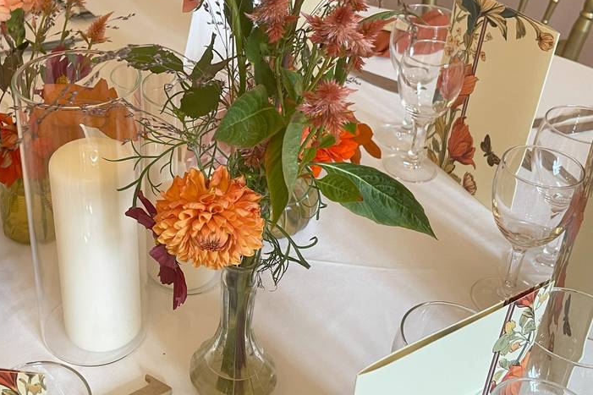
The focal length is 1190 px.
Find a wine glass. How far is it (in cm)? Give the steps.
Position in the image: (528, 210)
Endpoints: (484, 308), (551, 149)
Span in pixels = sqrt((551 - 484)**2 + (308 - 149)**2) = 173 px
Real span ~ 13.9 cm
Depth = focal length * real span / span in pixels = 1190 * 13.9 / 173 = 95.6 cm
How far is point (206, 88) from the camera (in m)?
0.779
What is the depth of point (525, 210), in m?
0.941
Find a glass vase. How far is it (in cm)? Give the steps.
Position in the image: (83, 201)
Endpoints: (73, 49), (96, 364)
Span in pixels = sqrt((96 - 73)**2 + (364 - 49)**2) = 316 px
Real span ~ 23.1 cm
Depth = focal length * real span / span in pixels = 1190 * 23.1 / 316 = 87.0 cm
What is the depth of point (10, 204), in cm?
102.1
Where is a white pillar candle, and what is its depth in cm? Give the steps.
Position in the image: (96, 244)
Endpoints: (88, 139), (105, 350)
Span in pixels = sqrt((105 - 88)**2 + (350 - 139)**2) = 212 px
Real span ~ 15.6 cm
Depth = focal length * real span / span in pixels = 1190 * 15.6 / 212 = 87.6 cm
